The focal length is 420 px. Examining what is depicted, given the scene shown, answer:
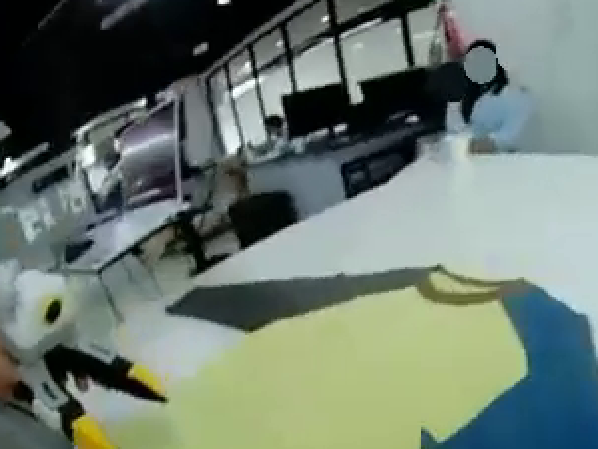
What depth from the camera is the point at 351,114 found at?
331.4cm

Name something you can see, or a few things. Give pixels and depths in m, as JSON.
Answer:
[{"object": "blue sleeve", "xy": [531, 416], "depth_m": 0.229}]

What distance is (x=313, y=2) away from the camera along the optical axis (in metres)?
4.713

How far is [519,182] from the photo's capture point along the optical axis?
80.2cm

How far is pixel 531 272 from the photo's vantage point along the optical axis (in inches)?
17.12

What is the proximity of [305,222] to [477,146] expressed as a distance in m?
1.357

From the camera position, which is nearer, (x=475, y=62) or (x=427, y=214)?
(x=427, y=214)

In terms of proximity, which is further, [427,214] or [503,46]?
[503,46]

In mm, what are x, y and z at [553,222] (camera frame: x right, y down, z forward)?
(374, -14, 552)

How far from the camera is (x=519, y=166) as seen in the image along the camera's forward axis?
942 mm

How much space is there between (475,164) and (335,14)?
4107 mm

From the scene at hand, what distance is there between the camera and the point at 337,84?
3294 mm

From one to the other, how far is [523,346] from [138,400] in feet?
1.456

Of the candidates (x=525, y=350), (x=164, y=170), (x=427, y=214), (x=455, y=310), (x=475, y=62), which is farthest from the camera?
(x=475, y=62)

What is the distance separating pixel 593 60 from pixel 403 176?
194.7cm

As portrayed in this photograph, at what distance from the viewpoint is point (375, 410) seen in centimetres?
31.4

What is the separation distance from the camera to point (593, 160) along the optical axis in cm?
85.3

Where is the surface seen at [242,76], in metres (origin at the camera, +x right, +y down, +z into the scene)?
(-1.016, -2.297, 6.388)
